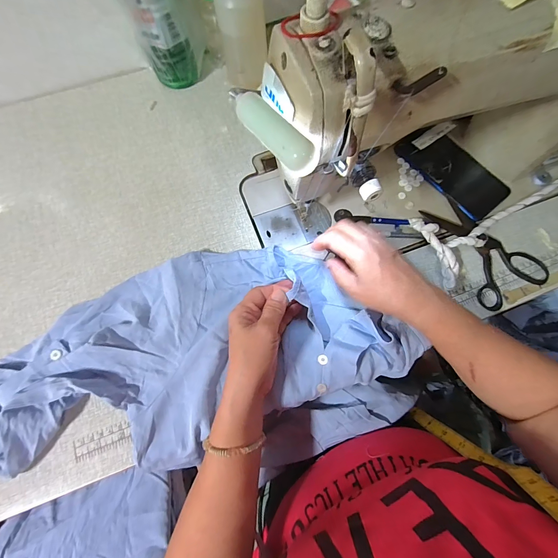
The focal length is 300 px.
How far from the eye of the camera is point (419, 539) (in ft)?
0.676

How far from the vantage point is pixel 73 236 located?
40.8cm

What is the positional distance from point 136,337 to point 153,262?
0.095 metres

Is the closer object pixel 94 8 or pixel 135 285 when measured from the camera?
pixel 135 285

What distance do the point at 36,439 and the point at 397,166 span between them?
0.535 metres

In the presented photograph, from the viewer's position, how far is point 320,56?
20.1 cm

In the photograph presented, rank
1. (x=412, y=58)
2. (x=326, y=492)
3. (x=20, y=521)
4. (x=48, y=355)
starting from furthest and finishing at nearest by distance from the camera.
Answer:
1. (x=20, y=521)
2. (x=48, y=355)
3. (x=326, y=492)
4. (x=412, y=58)

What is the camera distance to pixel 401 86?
0.684ft

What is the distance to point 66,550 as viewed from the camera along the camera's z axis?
1.406ft

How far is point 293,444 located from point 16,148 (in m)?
0.556

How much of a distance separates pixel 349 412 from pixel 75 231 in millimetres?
418

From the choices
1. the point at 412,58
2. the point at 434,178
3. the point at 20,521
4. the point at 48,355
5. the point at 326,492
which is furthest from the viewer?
the point at 20,521

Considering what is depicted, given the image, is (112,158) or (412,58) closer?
(412,58)

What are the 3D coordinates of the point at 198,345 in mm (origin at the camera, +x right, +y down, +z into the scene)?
(-89, 76, 344)

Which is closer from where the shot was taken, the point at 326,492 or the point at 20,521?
the point at 326,492

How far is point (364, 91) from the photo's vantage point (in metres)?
0.181

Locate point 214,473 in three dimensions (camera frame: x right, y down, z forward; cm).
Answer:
(-5.8, 17.8, 27.2)

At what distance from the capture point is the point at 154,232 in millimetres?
407

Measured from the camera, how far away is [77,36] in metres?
0.445

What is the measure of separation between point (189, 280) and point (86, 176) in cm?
22.2

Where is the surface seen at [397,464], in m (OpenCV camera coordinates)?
(0.126, 0.197, 0.308)

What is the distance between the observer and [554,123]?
0.331 metres

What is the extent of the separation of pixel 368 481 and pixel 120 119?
1.864 feet
